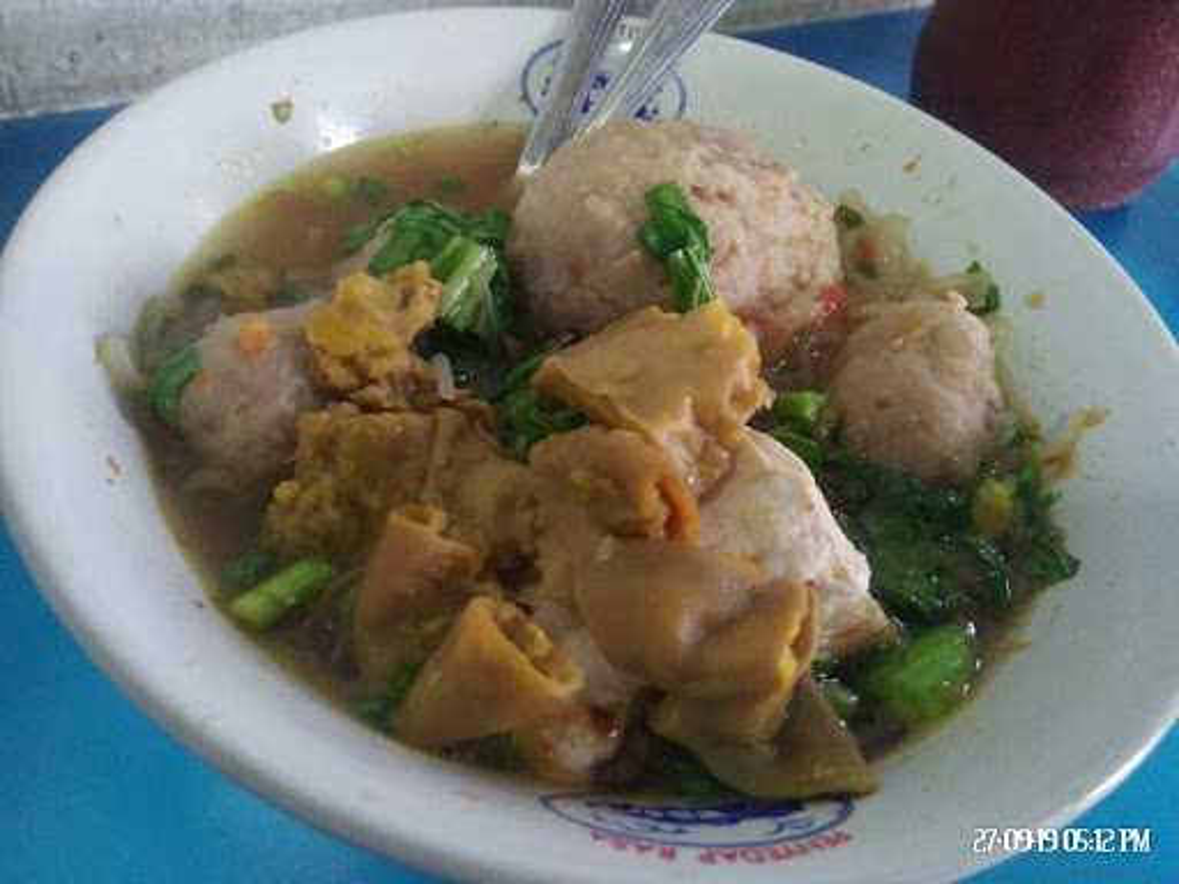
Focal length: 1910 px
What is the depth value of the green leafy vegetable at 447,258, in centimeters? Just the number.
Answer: 34.2
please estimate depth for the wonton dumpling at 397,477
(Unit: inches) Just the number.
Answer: 12.1
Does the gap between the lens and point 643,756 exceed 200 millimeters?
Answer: yes
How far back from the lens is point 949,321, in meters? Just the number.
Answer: 0.349
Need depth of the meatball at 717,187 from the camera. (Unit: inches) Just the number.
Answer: 13.5
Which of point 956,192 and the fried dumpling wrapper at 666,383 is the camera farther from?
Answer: point 956,192
